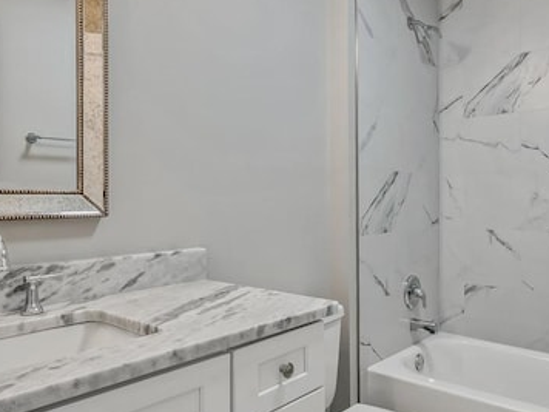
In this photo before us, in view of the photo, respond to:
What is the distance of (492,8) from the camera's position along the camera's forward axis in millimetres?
2625

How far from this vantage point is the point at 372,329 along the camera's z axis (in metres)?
2.27

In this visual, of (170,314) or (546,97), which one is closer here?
(170,314)

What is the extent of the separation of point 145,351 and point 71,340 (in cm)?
39

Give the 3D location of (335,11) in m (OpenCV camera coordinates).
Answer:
(0.26, -0.84, 2.18)

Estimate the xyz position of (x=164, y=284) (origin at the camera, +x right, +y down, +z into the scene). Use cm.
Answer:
(-32, 23, 149)

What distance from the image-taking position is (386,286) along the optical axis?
238cm

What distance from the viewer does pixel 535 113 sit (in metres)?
2.49

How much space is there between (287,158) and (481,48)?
141 centimetres

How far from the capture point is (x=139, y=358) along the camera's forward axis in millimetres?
851

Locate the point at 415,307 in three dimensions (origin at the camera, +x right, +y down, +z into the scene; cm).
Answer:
(71, 51, 258)

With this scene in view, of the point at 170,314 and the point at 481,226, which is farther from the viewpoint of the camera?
the point at 481,226

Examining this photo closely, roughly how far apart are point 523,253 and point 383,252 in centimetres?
77

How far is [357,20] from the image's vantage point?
7.15 feet

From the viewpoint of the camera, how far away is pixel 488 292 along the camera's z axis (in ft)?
8.76

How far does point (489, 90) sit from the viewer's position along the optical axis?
2.64 metres

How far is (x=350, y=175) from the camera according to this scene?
85.3 inches

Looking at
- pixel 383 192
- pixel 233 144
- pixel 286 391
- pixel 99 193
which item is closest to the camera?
pixel 286 391

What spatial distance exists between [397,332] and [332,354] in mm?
731

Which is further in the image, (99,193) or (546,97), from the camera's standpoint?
(546,97)

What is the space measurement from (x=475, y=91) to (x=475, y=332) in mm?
1270

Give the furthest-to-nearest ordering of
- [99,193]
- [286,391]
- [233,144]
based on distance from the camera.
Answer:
[233,144] → [99,193] → [286,391]

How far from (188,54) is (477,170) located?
5.78 feet
